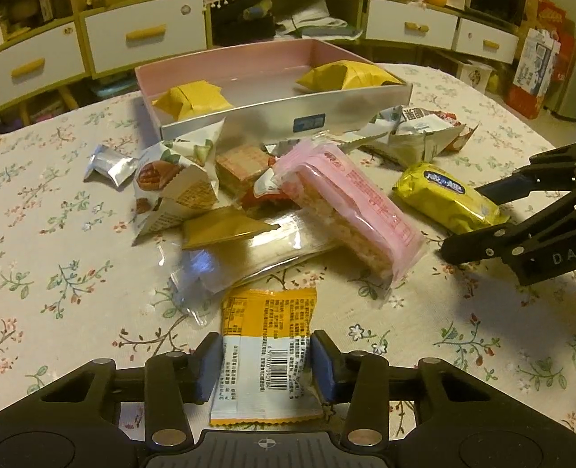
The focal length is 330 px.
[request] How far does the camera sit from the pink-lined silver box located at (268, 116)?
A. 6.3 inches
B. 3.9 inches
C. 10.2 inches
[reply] C
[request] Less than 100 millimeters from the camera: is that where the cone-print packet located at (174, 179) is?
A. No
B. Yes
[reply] A
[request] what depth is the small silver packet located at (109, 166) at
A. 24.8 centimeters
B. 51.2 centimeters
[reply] A
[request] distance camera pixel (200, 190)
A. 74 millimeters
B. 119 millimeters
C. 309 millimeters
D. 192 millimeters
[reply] D
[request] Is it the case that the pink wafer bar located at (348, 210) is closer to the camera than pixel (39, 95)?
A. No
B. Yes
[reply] B
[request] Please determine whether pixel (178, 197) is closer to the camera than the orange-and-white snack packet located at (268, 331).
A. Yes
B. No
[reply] B
